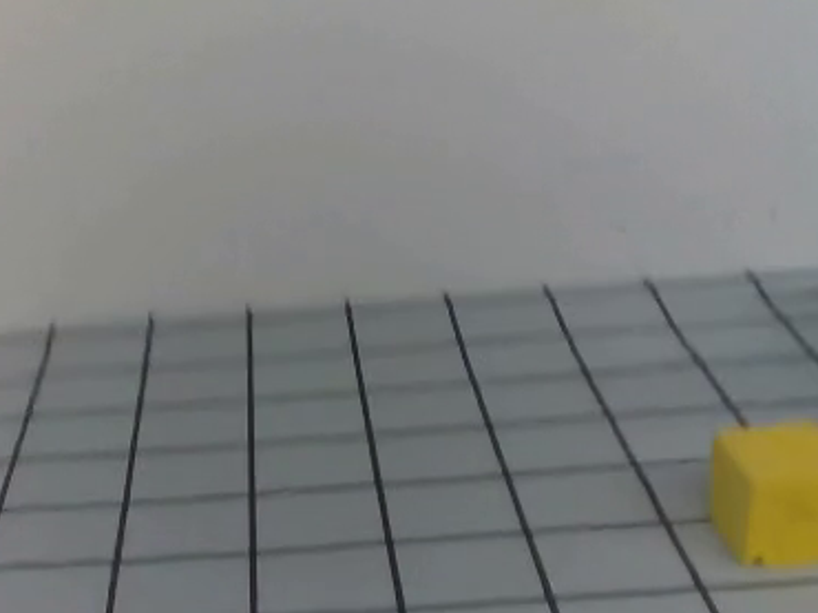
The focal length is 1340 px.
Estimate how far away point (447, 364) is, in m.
0.644
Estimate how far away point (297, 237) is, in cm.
70.5
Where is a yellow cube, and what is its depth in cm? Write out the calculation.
Pixel: (781, 492)
Endpoints: (783, 423), (783, 567)
Size in pixels = 567 - 423 = 144 px
Physical size ≈ 5.1 cm
Depth = focal length * physical size / size in pixels = 1340 * 5.1 / 144 = 47.5 cm
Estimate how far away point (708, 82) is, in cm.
66.4
